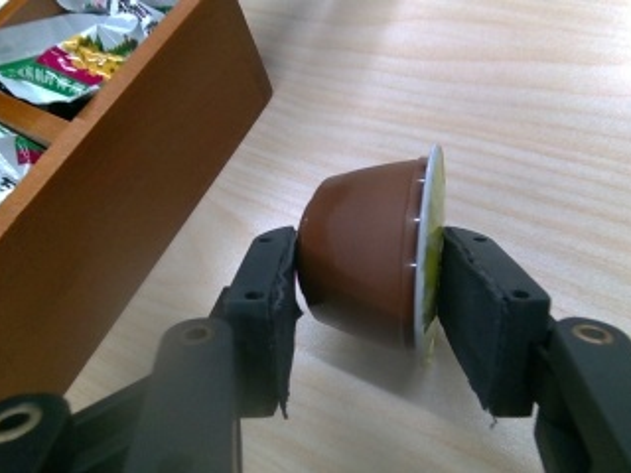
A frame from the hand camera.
The spot at (204,221) and the spot at (6,239): which one is nearer to the camera?
=> spot at (6,239)
What is the distance between the spot at (192,56) and the spot at (322,26), measured point to point? Report lengths in cm. Number only.
=> 8
Find the distance between the spot at (6,239) and the spot at (600,353). Report lengths in cm. Number only.
=> 12
Let me know the depth of the spot at (422,182). Report lengths in cm. Number only.
=> 8
Along the viewing direction, how far away is the spot at (600,353)? Report lengths in cm. Number only.
=> 6
How far does the spot at (192,56) lie from the point of view of this shot? Report lengths in cm. Number only.
=> 13
